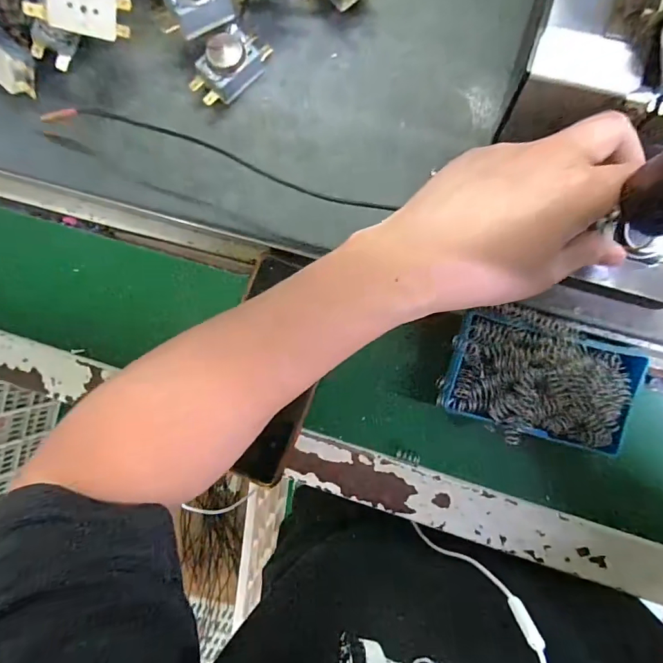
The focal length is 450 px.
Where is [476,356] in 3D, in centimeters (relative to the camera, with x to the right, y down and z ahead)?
(9.6, 1.6, 29.6)

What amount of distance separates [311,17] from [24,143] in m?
0.238

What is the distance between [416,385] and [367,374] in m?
0.037

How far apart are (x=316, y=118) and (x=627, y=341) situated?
257 millimetres

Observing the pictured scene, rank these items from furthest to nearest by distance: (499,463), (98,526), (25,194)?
(25,194)
(499,463)
(98,526)

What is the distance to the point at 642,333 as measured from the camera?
282 mm

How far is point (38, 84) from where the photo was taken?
1.079ft

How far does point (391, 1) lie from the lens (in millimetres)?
304

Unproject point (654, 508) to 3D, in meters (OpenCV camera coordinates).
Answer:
(0.275, 0.150, 0.380)

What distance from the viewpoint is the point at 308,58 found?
0.311 meters

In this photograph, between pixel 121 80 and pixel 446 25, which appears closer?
pixel 446 25

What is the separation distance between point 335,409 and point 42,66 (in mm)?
333

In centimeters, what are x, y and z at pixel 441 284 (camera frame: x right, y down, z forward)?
(5.1, -2.1, 20.4)

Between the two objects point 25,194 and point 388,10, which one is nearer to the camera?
point 388,10

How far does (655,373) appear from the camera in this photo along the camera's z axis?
0.308m

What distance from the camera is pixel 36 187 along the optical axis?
369mm

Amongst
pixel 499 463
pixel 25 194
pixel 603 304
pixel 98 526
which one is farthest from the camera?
pixel 25 194

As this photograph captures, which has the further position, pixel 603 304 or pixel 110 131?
pixel 110 131

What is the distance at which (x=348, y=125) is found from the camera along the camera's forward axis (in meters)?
0.308

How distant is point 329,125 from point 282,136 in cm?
3.4

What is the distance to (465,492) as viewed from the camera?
1.062 feet

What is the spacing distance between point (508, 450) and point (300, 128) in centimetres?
27.4

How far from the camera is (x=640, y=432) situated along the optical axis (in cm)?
38.4
